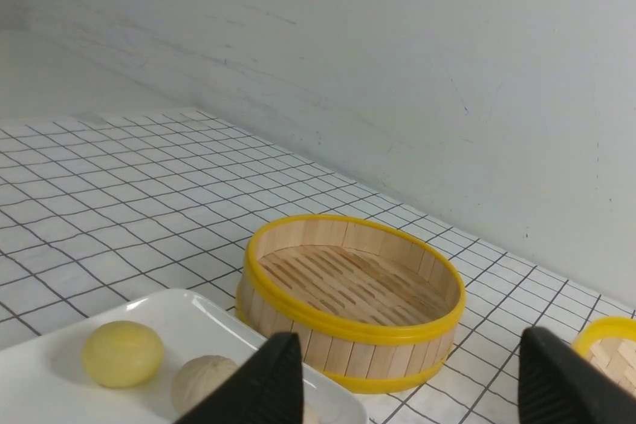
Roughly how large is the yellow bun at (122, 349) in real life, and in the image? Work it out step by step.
Physical size: about 4.9 cm
Edges: (122, 320), (122, 387)
Size in pixels = 387 - 320 = 67 px
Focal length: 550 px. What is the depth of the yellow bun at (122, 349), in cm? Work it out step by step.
Depth = focal length * physical size / size in pixels = 550 * 4.9 / 67 = 40.2 cm
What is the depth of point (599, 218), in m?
0.770
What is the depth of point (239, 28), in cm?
103.7
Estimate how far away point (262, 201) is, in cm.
79.3
